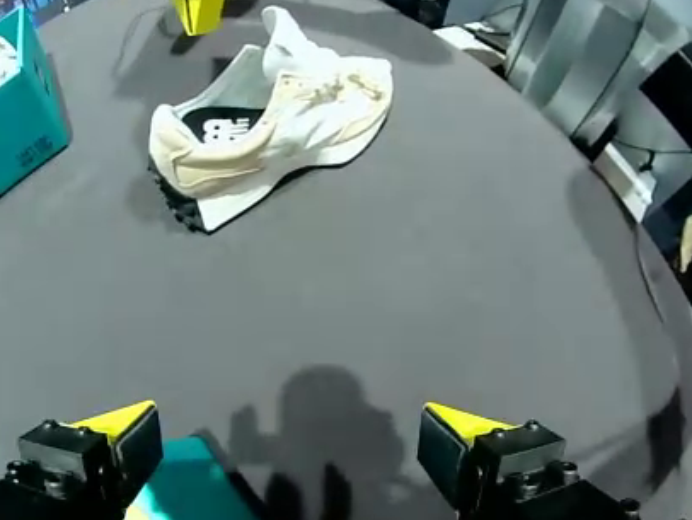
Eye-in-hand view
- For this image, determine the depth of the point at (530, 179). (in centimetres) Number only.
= 41.0
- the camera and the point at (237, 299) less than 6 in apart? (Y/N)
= N.
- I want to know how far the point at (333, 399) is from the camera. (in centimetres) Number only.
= 27.4
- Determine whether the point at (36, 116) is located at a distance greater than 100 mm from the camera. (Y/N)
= Y.
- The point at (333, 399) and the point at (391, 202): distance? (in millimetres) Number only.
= 200
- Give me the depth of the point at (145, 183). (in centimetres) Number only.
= 33.9
